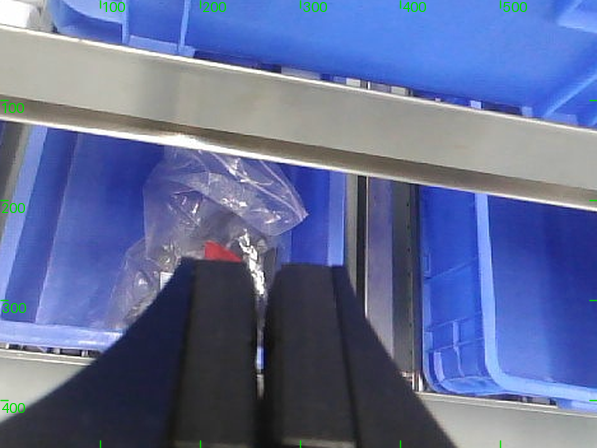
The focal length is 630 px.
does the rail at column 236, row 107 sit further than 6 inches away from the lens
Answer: yes
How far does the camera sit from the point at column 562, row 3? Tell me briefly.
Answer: It's 10.7 inches away.
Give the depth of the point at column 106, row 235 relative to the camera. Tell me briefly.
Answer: It's roughly 30.7 inches from the lens.
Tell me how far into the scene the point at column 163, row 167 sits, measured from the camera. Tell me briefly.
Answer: Looks like 30.8 inches.
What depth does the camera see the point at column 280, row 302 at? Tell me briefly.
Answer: Close to 4.1 inches.
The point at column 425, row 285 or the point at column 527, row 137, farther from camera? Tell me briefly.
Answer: I think the point at column 425, row 285.
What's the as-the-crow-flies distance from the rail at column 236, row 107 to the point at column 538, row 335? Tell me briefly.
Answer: Just about 27.2 inches.
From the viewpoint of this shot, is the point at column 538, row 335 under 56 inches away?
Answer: yes
